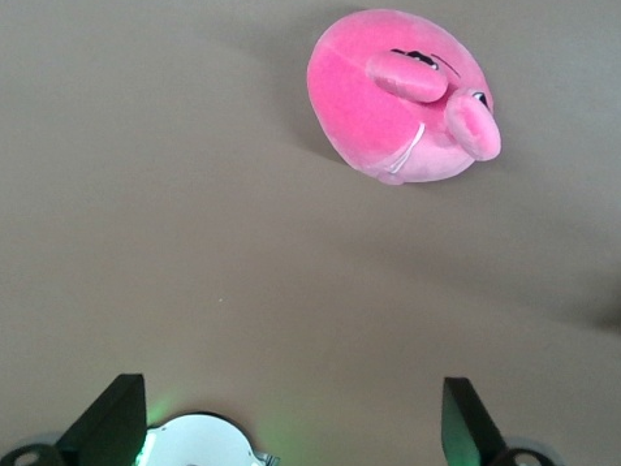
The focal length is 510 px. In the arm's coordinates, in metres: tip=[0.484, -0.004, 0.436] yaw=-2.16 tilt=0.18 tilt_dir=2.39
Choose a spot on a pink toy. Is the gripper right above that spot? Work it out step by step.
Pink toy: at (399, 94)
Where the gripper would land: (328, 175)
Error right in the picture ≈ 0.060 m
Error up in the picture ≈ 0.093 m
Picture right, in the arm's axes = (cos(yaw), sin(yaw)) = (cos(-2.16), sin(-2.16)) = (-0.556, -0.831)
Picture up, in the arm's axes = (-sin(yaw), cos(yaw)) = (0.831, -0.556)
Move = error right × picture right + error up × picture up = 0.060 × (-0.556, -0.831) + 0.093 × (0.831, -0.556) = (0.044, -0.102) m
Goal = tip + move = (0.484, -0.004) + (0.044, -0.102) = (0.528, -0.106) m
Distance to move = √(0.044² + (-0.102)²) = 0.111 m
Lined up (within 0.02 m)? 0.111 ≥ 0.02, so no
